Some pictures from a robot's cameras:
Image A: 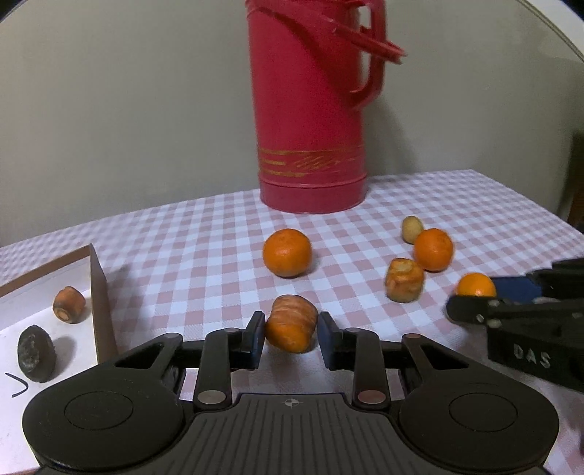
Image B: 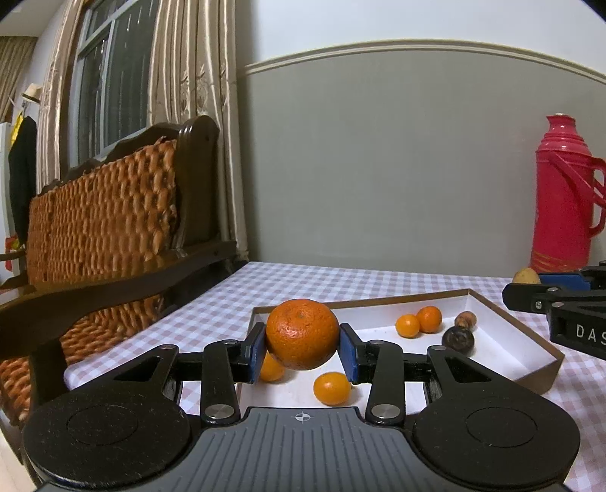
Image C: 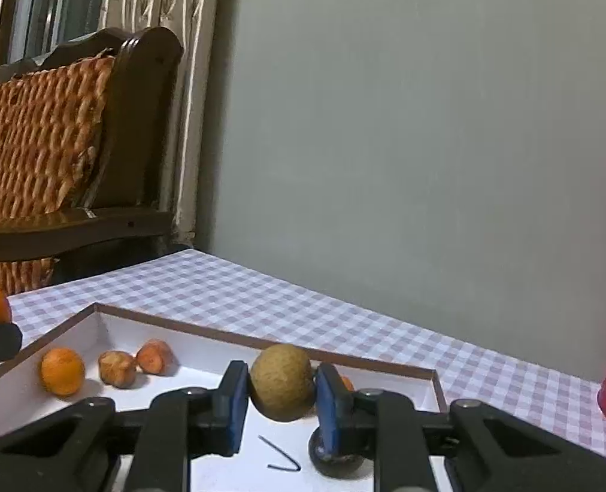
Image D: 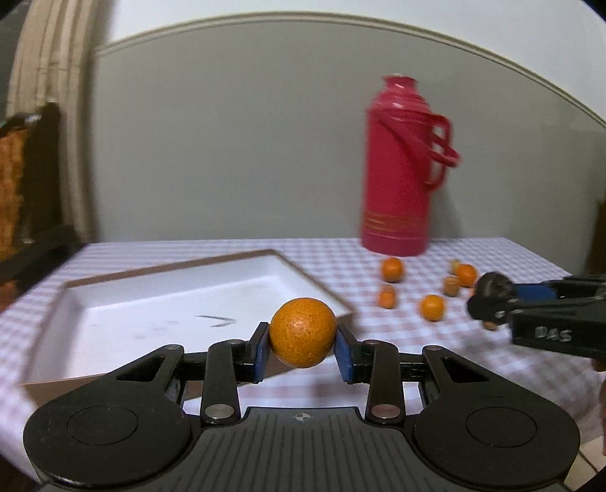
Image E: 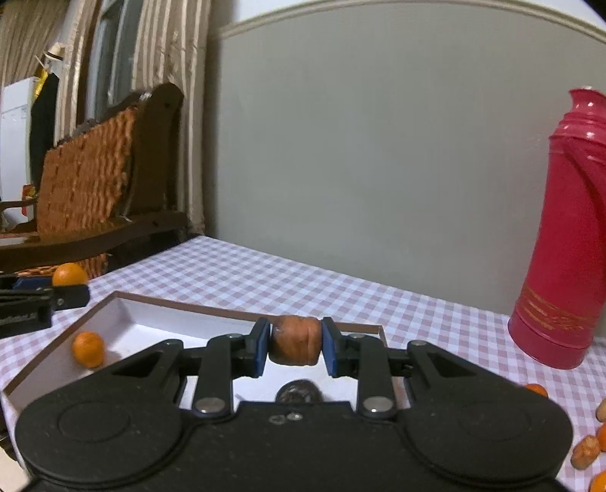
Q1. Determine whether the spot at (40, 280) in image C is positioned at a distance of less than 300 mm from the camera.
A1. no

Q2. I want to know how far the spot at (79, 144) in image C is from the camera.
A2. 687 mm

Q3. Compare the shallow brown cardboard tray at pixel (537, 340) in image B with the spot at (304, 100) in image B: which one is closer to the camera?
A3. the shallow brown cardboard tray at pixel (537, 340) in image B

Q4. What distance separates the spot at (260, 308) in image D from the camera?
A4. 354 mm

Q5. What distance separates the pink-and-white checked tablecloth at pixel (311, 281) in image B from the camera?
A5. 579 mm

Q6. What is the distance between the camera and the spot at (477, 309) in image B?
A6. 355 mm

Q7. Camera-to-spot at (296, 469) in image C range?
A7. 285 mm

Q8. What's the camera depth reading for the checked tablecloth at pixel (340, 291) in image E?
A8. 445 mm

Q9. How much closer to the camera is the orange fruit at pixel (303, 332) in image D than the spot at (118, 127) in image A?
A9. 217 mm

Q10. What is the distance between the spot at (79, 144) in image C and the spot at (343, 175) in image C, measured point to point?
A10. 449 mm

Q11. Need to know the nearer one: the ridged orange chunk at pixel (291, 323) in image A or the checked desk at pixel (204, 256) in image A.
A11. the ridged orange chunk

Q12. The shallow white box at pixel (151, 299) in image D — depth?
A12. 352 mm

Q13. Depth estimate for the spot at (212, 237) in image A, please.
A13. 297 mm

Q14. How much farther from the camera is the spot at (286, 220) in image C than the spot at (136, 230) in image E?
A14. 183 mm

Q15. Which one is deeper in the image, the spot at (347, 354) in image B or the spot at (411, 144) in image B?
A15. the spot at (411, 144) in image B

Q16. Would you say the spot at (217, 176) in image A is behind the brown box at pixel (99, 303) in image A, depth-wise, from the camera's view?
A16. yes

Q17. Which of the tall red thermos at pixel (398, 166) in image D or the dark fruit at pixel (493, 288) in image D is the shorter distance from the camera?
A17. the dark fruit

